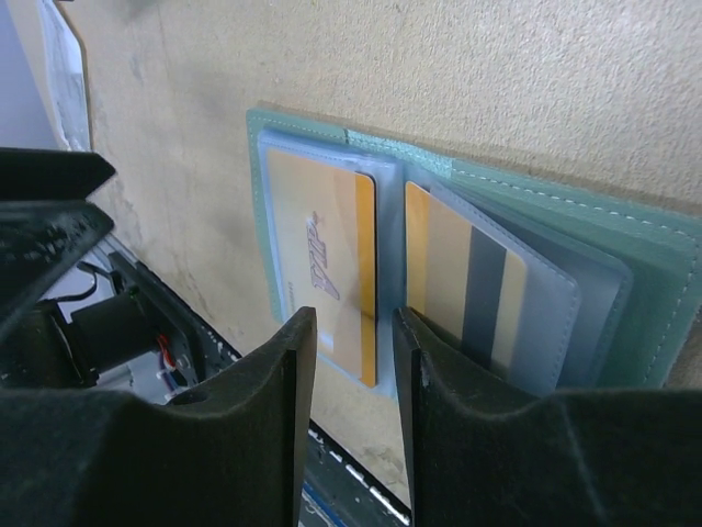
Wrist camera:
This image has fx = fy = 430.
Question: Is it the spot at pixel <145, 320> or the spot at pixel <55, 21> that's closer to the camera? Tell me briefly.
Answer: The spot at pixel <55, 21> is closer.

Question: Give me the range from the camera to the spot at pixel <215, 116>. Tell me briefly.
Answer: It's about 204 mm away.

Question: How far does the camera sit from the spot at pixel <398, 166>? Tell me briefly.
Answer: 123 mm.

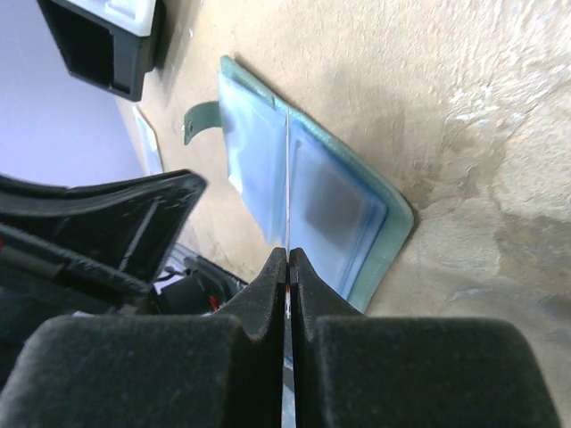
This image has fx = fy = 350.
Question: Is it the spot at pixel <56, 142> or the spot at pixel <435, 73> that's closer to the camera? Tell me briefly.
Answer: The spot at pixel <435, 73> is closer.

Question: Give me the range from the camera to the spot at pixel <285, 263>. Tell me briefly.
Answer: It's about 124 mm away.

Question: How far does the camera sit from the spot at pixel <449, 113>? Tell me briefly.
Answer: 115 mm.

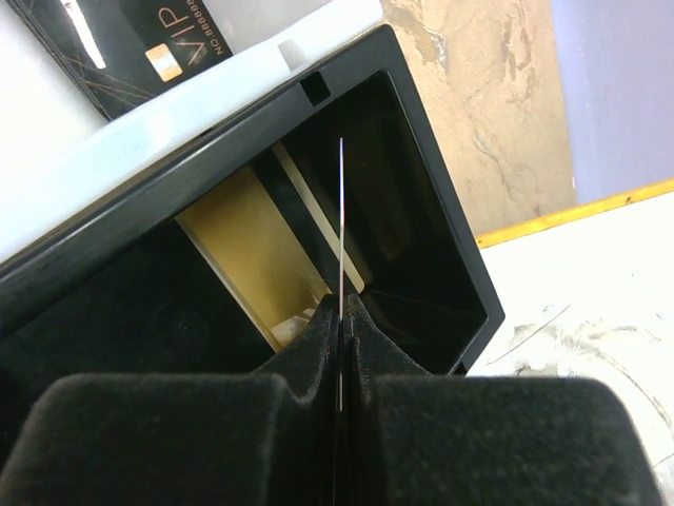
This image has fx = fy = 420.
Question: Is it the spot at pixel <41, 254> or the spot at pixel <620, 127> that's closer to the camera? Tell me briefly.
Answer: The spot at pixel <41, 254> is closer.

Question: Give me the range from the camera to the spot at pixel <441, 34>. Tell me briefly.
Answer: It's about 243 mm away.

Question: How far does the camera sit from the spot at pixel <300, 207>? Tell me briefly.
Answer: 188 mm.

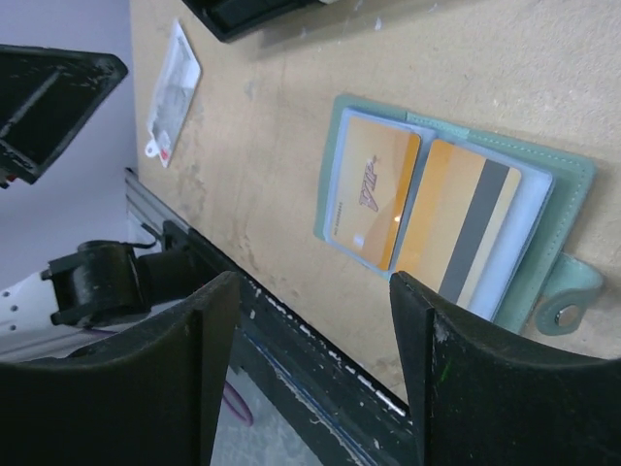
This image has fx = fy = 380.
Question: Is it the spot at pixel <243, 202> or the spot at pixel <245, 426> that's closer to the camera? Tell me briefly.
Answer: The spot at pixel <243, 202> is closer.

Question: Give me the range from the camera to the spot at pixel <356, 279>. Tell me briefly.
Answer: It's about 277 mm away.

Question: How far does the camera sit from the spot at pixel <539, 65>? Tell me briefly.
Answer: 165 mm.

